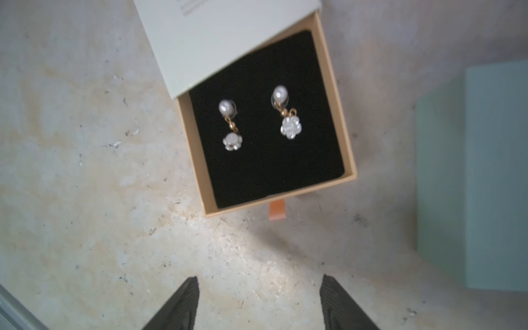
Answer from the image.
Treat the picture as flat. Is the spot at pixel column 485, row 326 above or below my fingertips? Below
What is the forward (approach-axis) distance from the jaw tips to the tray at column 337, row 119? 4.4 centimeters
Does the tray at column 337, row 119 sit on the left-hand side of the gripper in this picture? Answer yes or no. No
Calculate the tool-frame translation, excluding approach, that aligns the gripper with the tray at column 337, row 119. Right: 4.2 centimeters, then up: 6.7 centimeters
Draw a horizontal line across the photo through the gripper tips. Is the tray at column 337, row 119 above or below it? Above
